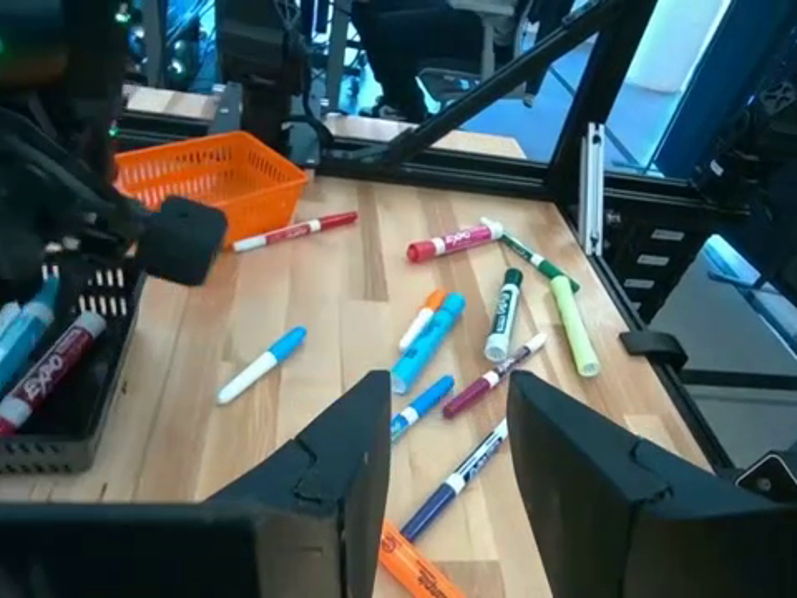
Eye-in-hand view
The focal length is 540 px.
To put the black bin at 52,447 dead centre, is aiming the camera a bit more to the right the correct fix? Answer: no
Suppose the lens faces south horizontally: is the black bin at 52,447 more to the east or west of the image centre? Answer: east
